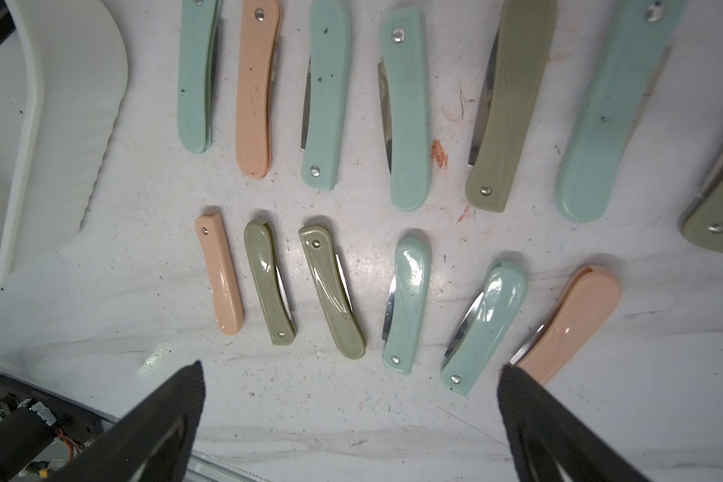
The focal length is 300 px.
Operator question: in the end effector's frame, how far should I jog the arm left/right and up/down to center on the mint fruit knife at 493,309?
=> right 8.5cm, down 4.3cm
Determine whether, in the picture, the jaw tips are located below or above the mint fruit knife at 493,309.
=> below
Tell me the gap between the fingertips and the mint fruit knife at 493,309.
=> 12.3cm
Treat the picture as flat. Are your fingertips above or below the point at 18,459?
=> above
